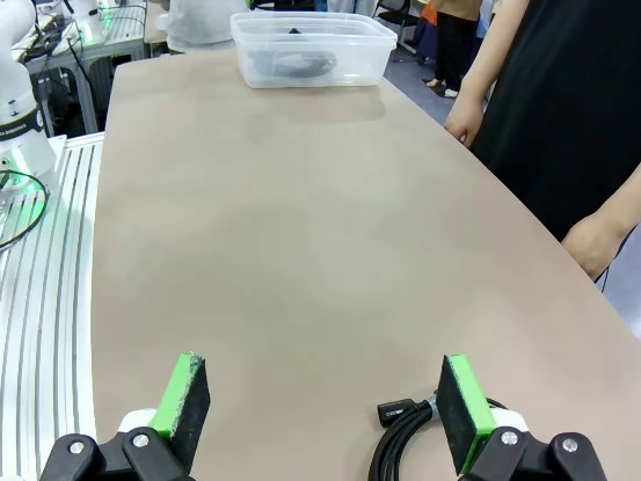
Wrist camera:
**Question:** What's the difference between how far the spot at pixel (511, 293) is and how far the spot at pixel (583, 403) is from the camera, in mm?
**Answer:** 106 mm

**Question:** How far does the spot at pixel (588, 283) lie from the point of view of this shot, in mm?
**Answer:** 479 mm

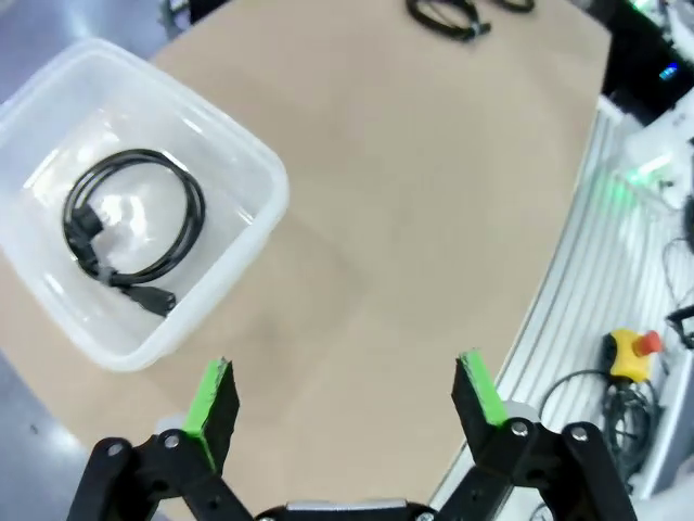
**Question:** What's the difference between how far the spot at pixel (446, 20) is and how far the spot at pixel (71, 84) is from the camera, in mm?
**Answer:** 222 mm

**Question:** How far does the spot at pixel (115, 316) lie from the point of view of this shot, in mm?
**Answer:** 342 mm

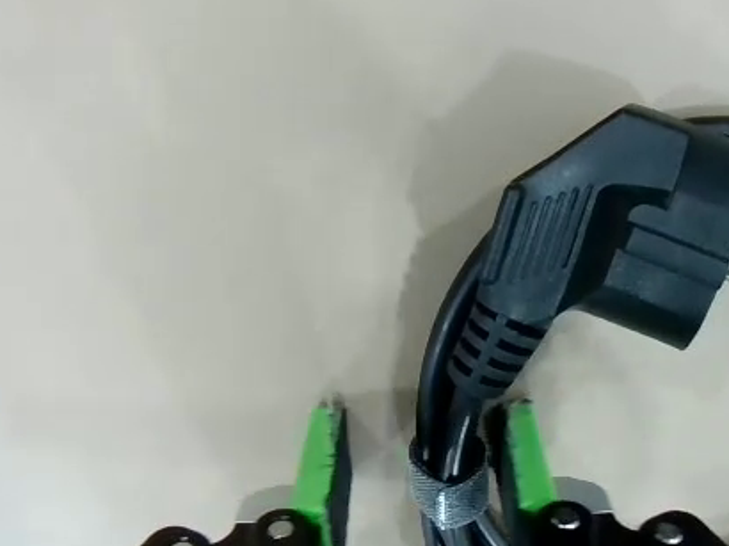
**Question:** How far does the spot at pixel (548, 415) lie from the point of view of this shot, in mm?
**Answer:** 147 mm

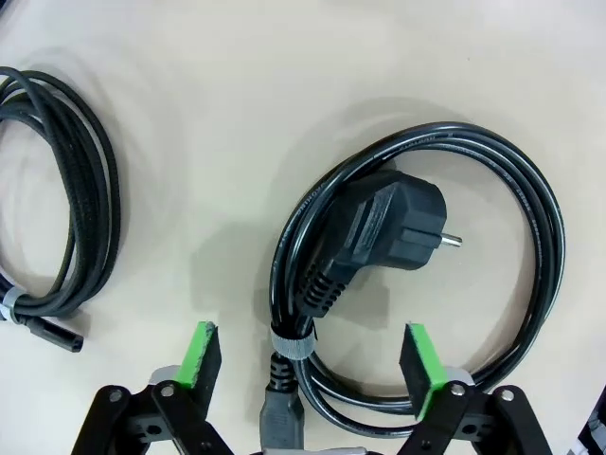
**Question:** How far does the spot at pixel (249, 99) lie from the point of view of this shot, in mm?
**Answer:** 136 mm

